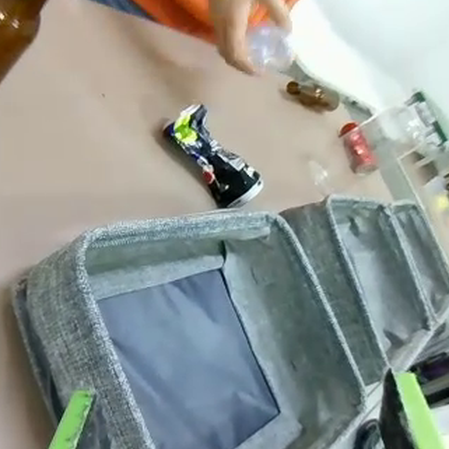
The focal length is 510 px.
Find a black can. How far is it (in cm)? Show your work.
Pixel: (214, 162)
Edges: (177, 116), (247, 202)
Apparent size = √((247 − 177)² + (202 − 116)²) = 111 px
Physical size ≈ 12.6 cm
Depth = focal length × physical size ÷ apparent size = 510 × 12.6 ÷ 111 = 57.9 cm
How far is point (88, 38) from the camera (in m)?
0.57
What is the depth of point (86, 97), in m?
0.51
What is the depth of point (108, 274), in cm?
41.4
